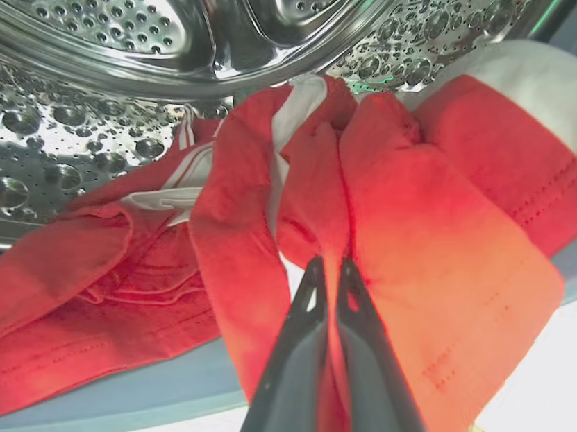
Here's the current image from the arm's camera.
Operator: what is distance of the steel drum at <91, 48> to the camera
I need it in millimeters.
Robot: It's 355 millimeters away.
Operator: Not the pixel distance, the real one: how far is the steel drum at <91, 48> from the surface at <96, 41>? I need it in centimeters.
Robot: I'd say 0.8 centimeters.
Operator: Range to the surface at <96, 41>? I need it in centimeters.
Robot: Maybe 35.4 centimeters.
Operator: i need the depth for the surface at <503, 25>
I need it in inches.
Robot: Somewhere near 10.6 inches.
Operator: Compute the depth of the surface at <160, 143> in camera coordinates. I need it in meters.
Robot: I'd estimate 0.346 meters.
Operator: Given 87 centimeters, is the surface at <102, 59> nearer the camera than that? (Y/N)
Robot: Y
